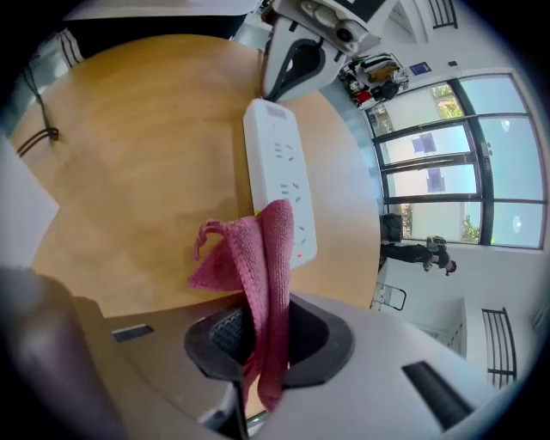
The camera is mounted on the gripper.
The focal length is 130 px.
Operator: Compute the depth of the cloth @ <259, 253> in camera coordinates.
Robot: Approx. 3.5 inches.
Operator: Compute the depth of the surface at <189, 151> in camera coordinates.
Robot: Approx. 4.2 inches.
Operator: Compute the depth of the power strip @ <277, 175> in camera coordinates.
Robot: Approx. 4.6 inches.
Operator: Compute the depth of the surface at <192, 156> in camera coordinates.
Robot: Approx. 4.2 inches.
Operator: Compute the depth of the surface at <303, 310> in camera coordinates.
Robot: Approx. 2.8 inches.
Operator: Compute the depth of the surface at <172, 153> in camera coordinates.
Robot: Approx. 3.8 inches.
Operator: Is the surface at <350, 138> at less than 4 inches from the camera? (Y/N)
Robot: N.
